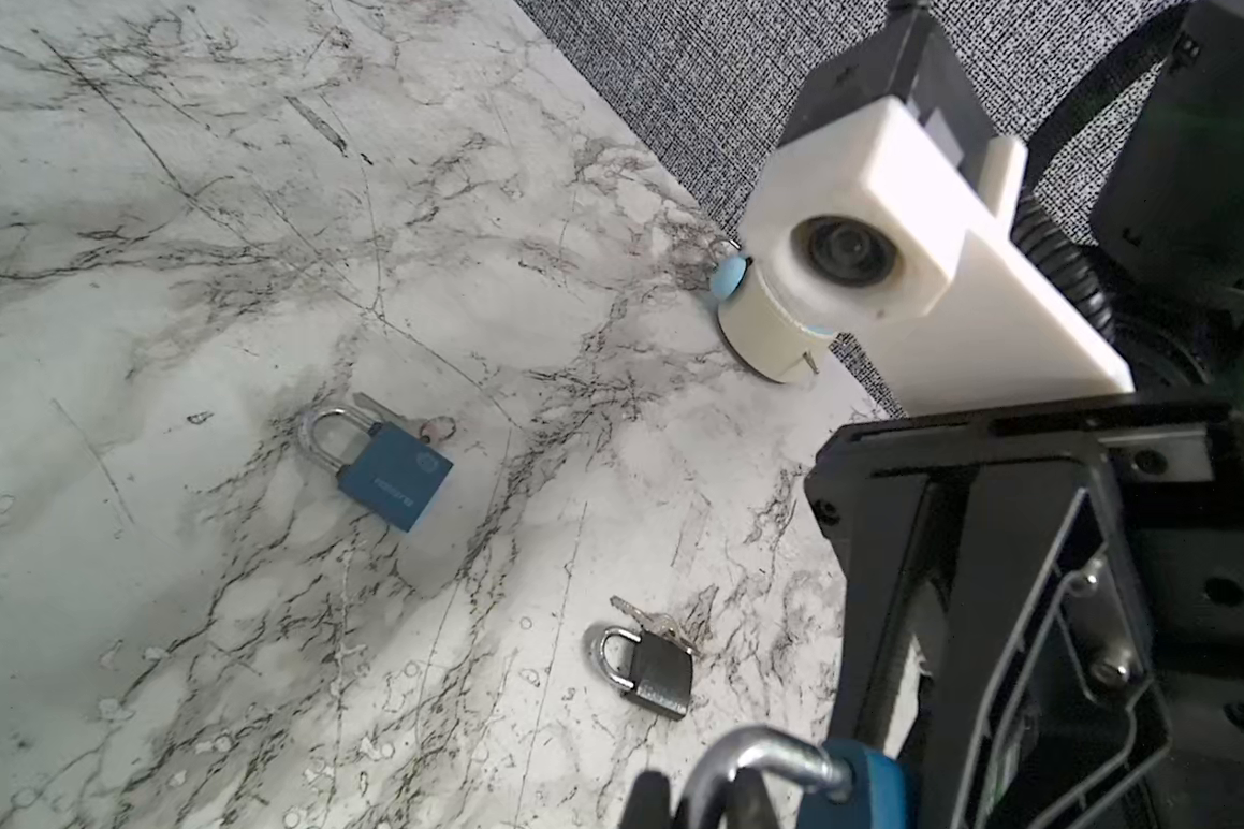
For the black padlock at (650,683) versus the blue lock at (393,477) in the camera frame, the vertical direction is down.
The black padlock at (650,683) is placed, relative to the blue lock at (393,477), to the right in this shot.
